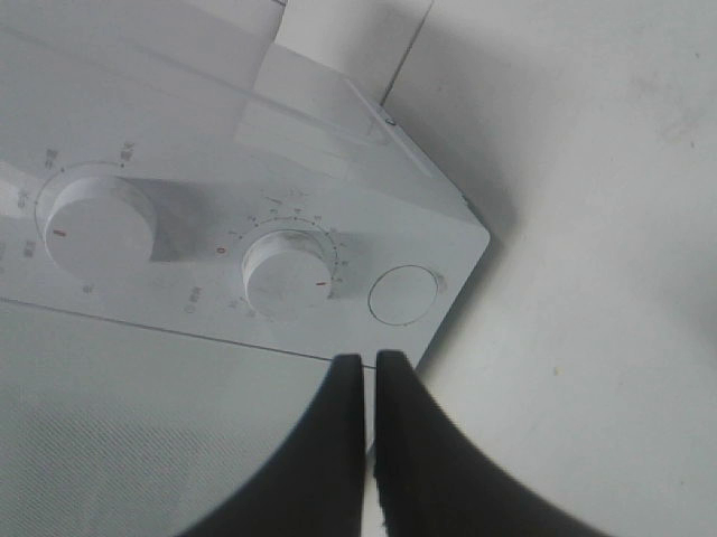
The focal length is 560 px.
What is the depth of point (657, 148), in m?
0.223
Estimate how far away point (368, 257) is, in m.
0.256
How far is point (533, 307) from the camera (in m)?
0.255
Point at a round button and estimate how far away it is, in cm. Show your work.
Location: (401, 297)
Endpoints: (378, 319), (427, 270)
Size in pixels = sqrt((427 - 378)**2 + (319 - 270)**2) = 69 px
Real size ~ 3.5 cm
Distance = focal length * real size / size in pixels = 560 * 3.5 / 69 = 28.4 cm
